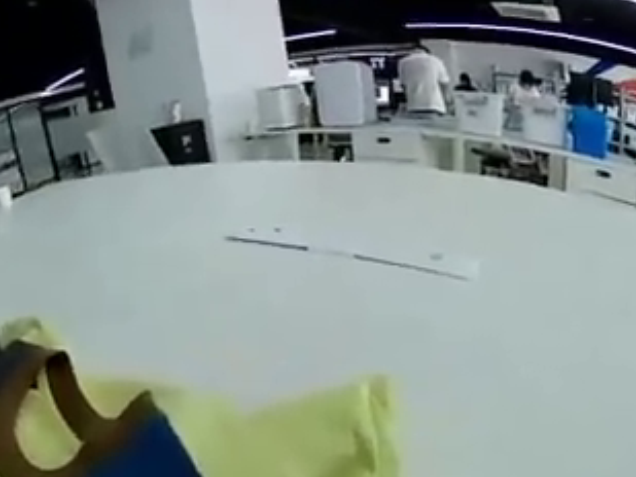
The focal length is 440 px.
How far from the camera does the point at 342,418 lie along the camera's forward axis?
0.563 ft

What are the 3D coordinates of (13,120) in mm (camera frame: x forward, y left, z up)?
(5207, 4259, 2139)

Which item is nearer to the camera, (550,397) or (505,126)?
(550,397)

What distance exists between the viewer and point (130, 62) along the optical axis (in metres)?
2.914

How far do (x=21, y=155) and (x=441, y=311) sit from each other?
6.783 metres

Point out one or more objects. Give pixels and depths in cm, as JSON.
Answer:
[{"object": "white table", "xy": [577, 379], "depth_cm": 24.0}, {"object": "garment", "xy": [227, 461], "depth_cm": 15.3}]

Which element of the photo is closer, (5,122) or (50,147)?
(5,122)

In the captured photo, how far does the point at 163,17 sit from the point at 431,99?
268.2cm

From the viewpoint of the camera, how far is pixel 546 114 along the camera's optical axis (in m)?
1.975

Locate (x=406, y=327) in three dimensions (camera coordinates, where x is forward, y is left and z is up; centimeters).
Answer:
(30.5, -6.5, -6.1)

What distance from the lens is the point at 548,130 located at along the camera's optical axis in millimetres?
1994

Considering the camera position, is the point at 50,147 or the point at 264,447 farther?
the point at 50,147

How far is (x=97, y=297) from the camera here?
0.391 metres

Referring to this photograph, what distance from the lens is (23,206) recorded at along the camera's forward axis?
120.5cm

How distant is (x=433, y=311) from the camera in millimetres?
328

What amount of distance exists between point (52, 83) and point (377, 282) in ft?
22.785

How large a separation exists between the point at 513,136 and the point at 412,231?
1921 millimetres

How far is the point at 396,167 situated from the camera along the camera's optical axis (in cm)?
99.2
